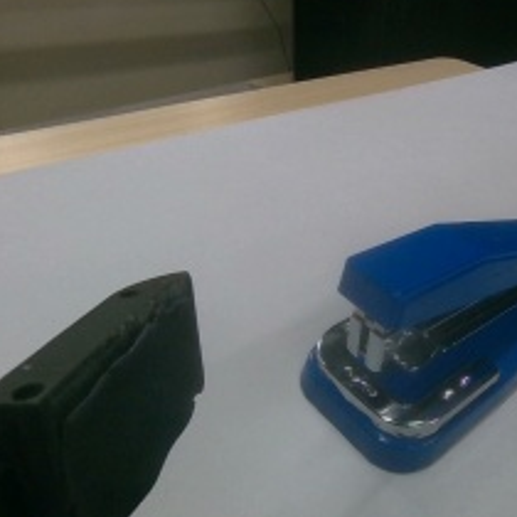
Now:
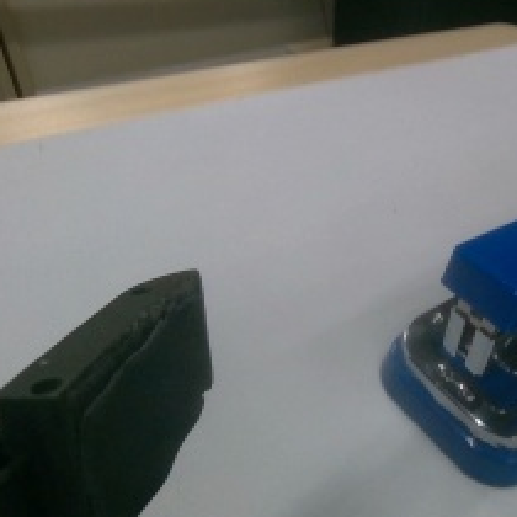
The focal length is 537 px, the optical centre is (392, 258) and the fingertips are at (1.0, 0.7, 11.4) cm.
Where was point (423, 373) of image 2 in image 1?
[334, 376]
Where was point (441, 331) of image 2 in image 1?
[346, 336]
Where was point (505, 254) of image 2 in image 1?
[391, 262]
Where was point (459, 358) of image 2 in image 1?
[360, 358]
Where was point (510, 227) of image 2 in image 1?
[402, 240]
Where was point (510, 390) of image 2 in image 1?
[409, 385]
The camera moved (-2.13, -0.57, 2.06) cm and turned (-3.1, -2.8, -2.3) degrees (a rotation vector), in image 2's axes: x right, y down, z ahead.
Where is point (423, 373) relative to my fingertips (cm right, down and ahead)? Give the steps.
Match in image 1: (334, 376)
Lens distortion: small
Without the rotation = (334, 376) rotated by (3.1, 2.8, 2.3) degrees = (357, 344)
Parallax in x = 357 − 423 = -66 px
Pixels from centre = 357 − 392 = -35 px
Depth = (focal length × move right − pixels from centre × move ahead) ÷ parallax = (537 × (-2.13) − (-35) × 2.06) ÷ (-66) = (-1143.81 − (-72.1)) ÷ (-66) = -1071.71 ÷ (-66) = 16.2 cm
Right of the camera = (x − centre x) × depth ÷ focal length = (423 − 392) × 16.2 ÷ 537 = 0.9 cm
Down from the camera = (y − centre y) × depth ÷ focal length = (373 − 258) × 16.2 ÷ 537 = 3.5 cm
Offset = (right, down, depth) − fingertips = (0.9, 3.5, 16.2) − (1.0, 0.7, 11.4) = (-0.1, 2.8, 4.8) cm
Would closing now pinch that exact spot? no
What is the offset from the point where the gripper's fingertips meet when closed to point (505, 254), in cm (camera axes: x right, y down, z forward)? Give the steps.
Match in image 1: (391, 262)
Lens distortion: small
Without the rotation = (391, 262) rotated by (3.1, 2.8, 2.3) degrees = (418, 233)
Parallax in x = 418 − 505 = -87 px
Pixels from centre = 418 − 392 = 26 px
Depth = (focal length × move right − pixels from centre × move ahead) ÷ parallax = (537 × (-2.13) − 26 × 2.06) ÷ (-87) = (-1143.81 − 53.56) ÷ (-87) = -1197.37 ÷ (-87) = 13.8 cm
Right of the camera = (x − centre x) × depth ÷ focal length = (505 − 392) × 13.8 ÷ 537 = 2.9 cm
Down from the camera = (y − centre y) × depth ÷ focal length = (254 − 258) × 13.8 ÷ 537 = -0.1 cm
Offset = (right, down, depth) − fingertips = (2.9, -0.1, 13.8) − (1.0, 0.7, 11.4) = (1.9, -0.8, 2.4) cm
Would closing now pinch that exact spot? no
